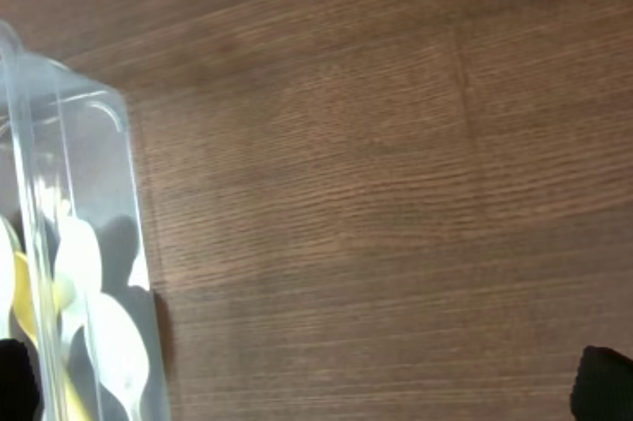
**To get the white spoon near (119, 354) centred in the shot as soon as possible, should the camera turn right or left?**
left

**If an object sitting exactly at the photo's centre swapped places with the white spoon near (119, 354), which way would the white spoon near (119, 354) move, right or left?**
right

